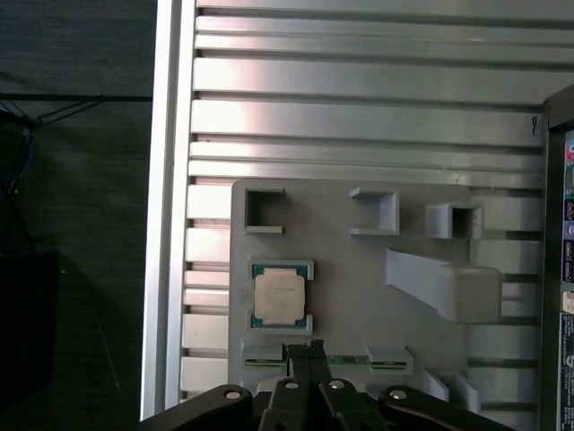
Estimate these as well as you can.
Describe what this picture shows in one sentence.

A wrist camera looks down on a grey fixture plate holding a square chip with a metal lid and a green circuit stick, set on a ribbed metal table, with black gripper fingers at the bottom edge.

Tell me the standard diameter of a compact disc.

120 mm

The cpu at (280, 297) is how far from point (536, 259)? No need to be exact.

24cm

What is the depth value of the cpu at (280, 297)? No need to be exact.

31cm

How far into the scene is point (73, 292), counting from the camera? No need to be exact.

117cm

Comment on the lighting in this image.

The metal table is brightly lit with shiny reflections, while the floor on the left is very dark.

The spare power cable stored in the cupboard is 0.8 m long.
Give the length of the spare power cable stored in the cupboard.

The spare power cable is 0.8 m long.

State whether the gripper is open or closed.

It looks closed.

